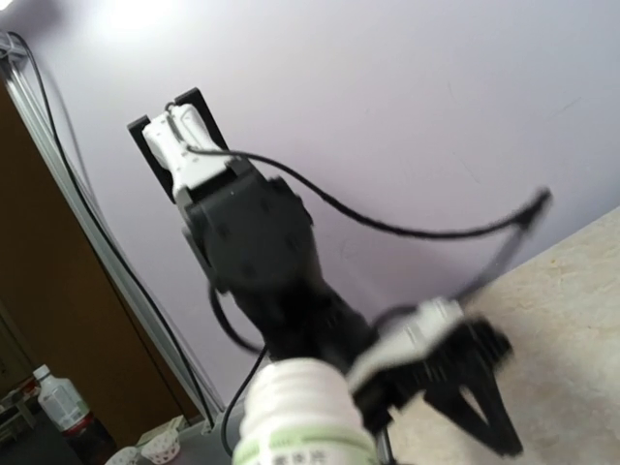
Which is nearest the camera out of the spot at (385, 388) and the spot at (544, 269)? the spot at (385, 388)
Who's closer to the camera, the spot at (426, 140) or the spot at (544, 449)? the spot at (544, 449)
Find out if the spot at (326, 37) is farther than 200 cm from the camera no
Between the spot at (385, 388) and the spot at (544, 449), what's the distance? 21.1 cm
